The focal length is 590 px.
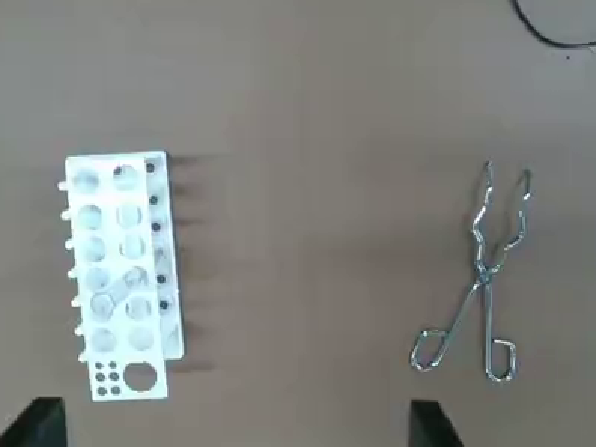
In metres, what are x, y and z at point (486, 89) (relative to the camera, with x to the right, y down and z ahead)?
(0.186, -0.133, 0.584)

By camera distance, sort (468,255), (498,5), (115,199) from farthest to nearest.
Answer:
1. (468,255)
2. (498,5)
3. (115,199)

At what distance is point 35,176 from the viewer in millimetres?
588

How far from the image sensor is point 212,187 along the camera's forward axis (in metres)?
0.594

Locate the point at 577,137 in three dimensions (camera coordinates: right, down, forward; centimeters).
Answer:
(28.0, -8.6, 59.5)

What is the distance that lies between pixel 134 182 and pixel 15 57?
195 mm

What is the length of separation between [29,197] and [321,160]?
0.304 meters

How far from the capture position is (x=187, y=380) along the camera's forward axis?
24.85 inches

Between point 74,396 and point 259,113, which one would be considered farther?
point 74,396

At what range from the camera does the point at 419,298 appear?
0.621 metres

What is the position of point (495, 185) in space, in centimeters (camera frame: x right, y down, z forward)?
(20.0, -3.8, 60.1)

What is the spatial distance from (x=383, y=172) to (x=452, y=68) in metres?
0.122

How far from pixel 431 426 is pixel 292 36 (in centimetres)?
50.0

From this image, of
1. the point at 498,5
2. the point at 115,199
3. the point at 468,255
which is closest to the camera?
the point at 115,199

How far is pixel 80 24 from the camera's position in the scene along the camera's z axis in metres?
0.562

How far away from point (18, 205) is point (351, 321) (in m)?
0.368

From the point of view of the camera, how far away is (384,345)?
63.0 centimetres

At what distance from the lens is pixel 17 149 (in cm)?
58.2

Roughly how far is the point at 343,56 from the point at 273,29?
0.074 metres

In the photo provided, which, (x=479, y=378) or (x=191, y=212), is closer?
(x=191, y=212)

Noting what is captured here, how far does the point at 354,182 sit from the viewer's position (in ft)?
1.960

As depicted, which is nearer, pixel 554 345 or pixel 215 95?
pixel 215 95

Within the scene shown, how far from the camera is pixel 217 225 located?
60.1cm
